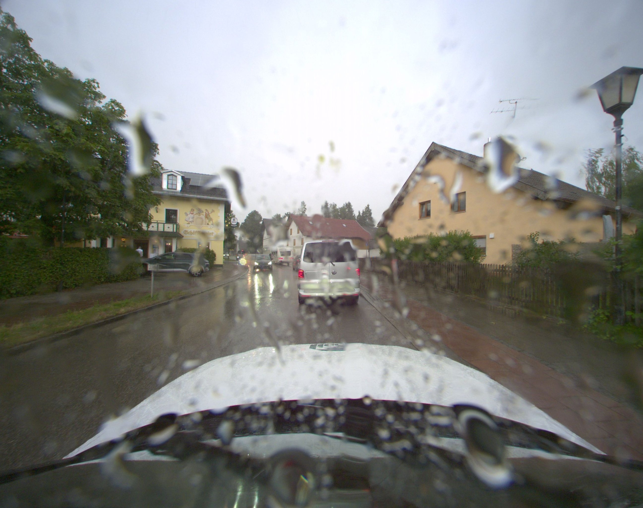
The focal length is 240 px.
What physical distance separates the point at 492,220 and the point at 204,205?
77.1 ft

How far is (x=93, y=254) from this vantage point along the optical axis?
33.2 ft

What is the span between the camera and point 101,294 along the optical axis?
29.3 feet

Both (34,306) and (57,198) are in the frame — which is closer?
(34,306)

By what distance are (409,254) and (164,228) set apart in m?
21.1

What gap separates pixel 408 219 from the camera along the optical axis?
18.3m

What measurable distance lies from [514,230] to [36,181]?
19298 mm

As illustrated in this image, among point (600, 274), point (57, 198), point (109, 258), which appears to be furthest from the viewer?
point (109, 258)

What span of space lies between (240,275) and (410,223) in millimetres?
13563

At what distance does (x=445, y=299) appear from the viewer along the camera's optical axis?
24.1 ft

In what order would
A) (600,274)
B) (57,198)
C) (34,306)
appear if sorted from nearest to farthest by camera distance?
1. (600,274)
2. (34,306)
3. (57,198)

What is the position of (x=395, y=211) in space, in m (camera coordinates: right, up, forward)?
(5.68, 3.35, 19.80)

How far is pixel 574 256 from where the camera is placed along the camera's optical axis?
7.32 metres

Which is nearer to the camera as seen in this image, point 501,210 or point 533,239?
point 533,239

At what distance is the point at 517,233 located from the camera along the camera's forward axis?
11674 millimetres

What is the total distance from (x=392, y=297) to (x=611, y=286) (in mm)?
4809

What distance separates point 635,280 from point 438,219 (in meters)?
12.8

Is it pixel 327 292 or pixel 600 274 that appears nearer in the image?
pixel 600 274

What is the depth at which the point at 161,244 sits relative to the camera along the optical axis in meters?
21.0

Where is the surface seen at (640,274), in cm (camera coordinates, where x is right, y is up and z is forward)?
(437, -30, 335)

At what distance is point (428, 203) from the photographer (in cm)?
1696

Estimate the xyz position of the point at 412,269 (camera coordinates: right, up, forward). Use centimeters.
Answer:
(408, -80, 1140)

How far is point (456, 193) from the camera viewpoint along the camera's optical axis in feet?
48.4
